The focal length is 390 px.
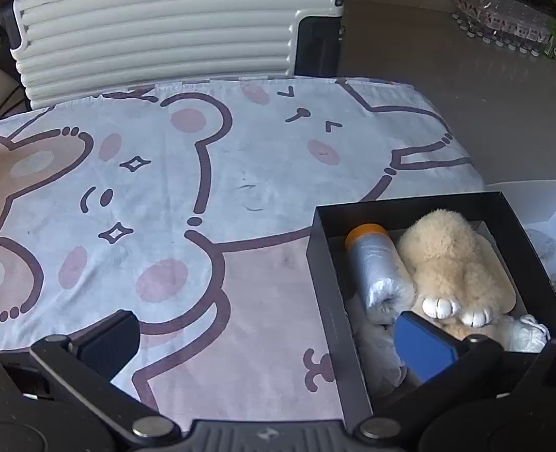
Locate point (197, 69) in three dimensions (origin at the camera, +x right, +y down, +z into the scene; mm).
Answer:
(-118, -230, 525)

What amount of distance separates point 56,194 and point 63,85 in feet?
0.676

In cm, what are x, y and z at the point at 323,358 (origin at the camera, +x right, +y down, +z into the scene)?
(3.8, 11.1, 30.9)

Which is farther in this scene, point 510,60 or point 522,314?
point 510,60

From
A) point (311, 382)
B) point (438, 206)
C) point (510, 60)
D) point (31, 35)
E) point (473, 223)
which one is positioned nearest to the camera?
point (311, 382)

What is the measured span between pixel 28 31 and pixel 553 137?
1207 mm

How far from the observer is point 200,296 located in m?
0.337

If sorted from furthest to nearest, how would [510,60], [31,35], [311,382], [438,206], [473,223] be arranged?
[510,60]
[31,35]
[473,223]
[438,206]
[311,382]

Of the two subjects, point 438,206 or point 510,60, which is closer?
point 438,206

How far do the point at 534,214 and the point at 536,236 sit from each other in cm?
4.7

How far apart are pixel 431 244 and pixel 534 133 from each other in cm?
83.5

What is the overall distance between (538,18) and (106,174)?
60.21 inches

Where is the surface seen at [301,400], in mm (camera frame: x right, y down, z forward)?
(19, 139, 287)

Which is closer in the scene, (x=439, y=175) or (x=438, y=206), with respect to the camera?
(x=438, y=206)

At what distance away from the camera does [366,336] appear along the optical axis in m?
0.282

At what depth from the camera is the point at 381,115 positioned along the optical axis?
515 millimetres

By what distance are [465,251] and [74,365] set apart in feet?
0.966

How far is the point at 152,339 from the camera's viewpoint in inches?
12.20

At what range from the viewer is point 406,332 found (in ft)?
0.417

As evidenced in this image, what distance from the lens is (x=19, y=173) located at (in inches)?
16.79

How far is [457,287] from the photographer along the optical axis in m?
0.269

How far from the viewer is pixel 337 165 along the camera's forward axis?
0.447m

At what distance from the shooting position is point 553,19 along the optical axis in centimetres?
105.0
